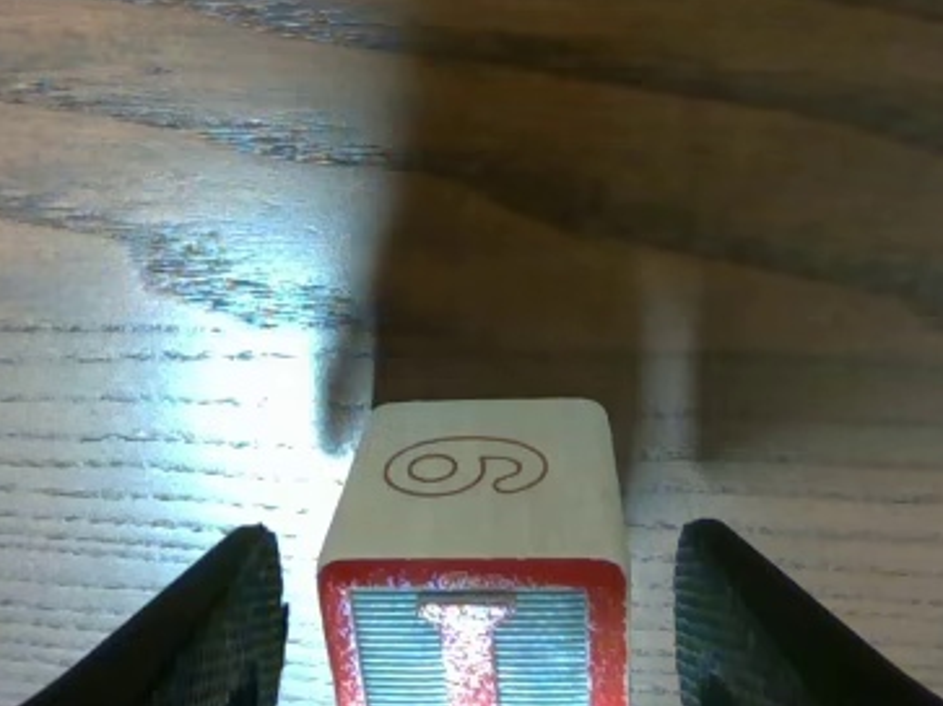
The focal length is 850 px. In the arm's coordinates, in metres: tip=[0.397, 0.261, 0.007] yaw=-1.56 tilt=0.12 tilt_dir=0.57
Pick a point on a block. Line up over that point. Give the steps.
Block: at (471, 559)
Spot straight below the gripper: (466, 591)
Error right in the image ~ 0.002 m
Error up in the image ~ 0.015 m
Image right, in the arm's axes = (cos(yaw), sin(yaw)) = (cos(-1.56), sin(-1.56)) = (0.011, -1.000)
Image up, in the arm's axes = (-sin(yaw), cos(yaw)) = (1.000, 0.011)
Move = error right * image right + error up * image up = 0.002 * (0.011, -1.000) + 0.015 * (1.000, 0.011) = (0.015, -0.002) m
Goal = tip + move = (0.397, 0.261) + (0.015, -0.002) = (0.412, 0.259) m
Distance to move = sqrt(0.015**2 + (-0.002)**2) = 0.015 m
Lined up to begin with (within 0.02 m)? 0.015 < 0.02, so yes
